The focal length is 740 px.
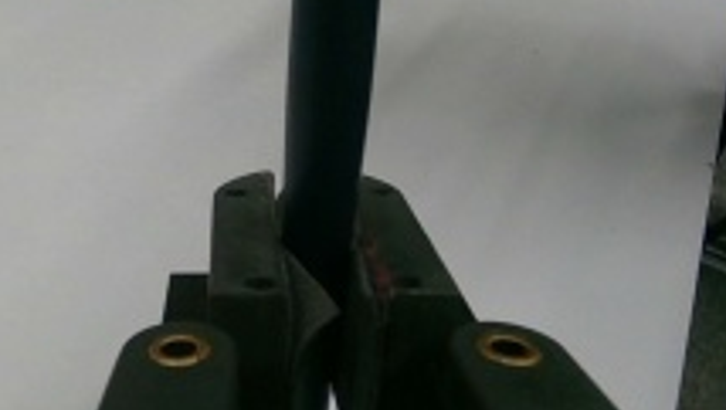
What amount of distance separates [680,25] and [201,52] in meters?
0.255

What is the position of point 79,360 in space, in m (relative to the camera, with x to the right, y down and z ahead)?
(-0.080, 0.044, 0.198)

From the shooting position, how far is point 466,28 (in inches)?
14.38

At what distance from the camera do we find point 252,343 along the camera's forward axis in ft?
0.257

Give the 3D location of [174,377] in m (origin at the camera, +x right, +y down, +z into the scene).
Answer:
(-0.018, 0.016, 0.067)

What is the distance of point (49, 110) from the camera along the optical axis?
263 millimetres

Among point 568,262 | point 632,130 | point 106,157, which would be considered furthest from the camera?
point 632,130

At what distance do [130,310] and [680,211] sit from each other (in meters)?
0.215

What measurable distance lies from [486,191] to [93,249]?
5.80 inches

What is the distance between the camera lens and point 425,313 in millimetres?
80

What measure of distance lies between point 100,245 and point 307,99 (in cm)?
16.5

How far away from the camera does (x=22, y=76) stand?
272 millimetres

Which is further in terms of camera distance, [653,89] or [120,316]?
[653,89]

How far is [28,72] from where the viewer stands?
10.77 inches

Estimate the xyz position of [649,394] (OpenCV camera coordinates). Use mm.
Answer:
(85, 58, 244)

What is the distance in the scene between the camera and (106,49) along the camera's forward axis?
294 millimetres

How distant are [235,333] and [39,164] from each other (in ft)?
0.641

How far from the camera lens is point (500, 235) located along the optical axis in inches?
10.85

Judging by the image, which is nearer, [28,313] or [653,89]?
[28,313]

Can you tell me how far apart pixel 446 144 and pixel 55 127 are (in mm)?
152

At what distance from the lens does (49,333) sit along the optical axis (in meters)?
0.201

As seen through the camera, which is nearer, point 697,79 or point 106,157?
point 106,157

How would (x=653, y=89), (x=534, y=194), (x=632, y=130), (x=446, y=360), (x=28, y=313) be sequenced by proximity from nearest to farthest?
1. (x=446, y=360)
2. (x=28, y=313)
3. (x=534, y=194)
4. (x=632, y=130)
5. (x=653, y=89)
